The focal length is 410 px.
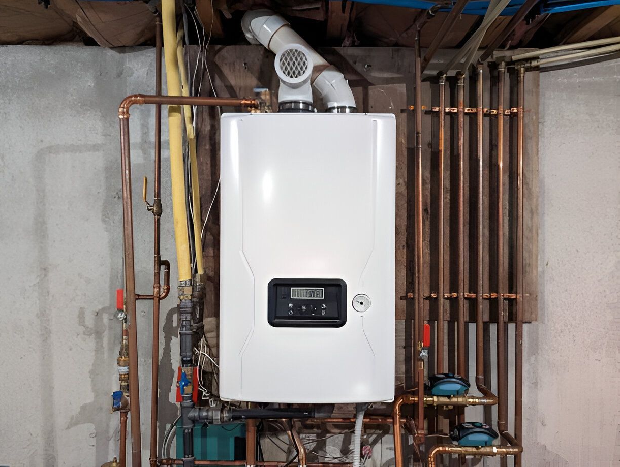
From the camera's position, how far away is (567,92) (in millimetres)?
1408

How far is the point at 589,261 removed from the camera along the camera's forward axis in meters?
1.41

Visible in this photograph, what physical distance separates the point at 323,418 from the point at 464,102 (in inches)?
44.5

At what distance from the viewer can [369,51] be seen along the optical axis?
1392 millimetres

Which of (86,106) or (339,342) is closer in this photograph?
(339,342)

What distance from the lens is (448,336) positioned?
141cm

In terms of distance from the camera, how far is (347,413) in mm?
1408

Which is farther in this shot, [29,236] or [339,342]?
[29,236]

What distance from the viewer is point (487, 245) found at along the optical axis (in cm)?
139

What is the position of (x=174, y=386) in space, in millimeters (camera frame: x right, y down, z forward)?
(-468, 528, 1402)

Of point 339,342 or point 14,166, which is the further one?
point 14,166

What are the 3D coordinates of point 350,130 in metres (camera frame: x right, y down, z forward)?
(0.10, -0.26, 1.02)

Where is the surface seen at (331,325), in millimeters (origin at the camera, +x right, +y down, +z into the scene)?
(53, 233, 1025)

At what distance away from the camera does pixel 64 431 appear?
1418 millimetres

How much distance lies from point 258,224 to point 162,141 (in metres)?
0.61

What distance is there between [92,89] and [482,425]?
5.56ft

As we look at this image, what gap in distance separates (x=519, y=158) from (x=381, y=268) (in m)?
0.68

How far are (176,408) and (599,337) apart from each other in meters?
1.49

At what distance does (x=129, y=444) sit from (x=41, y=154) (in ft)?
3.45

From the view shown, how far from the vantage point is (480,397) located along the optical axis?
4.11ft

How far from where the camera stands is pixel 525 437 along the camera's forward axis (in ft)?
4.65
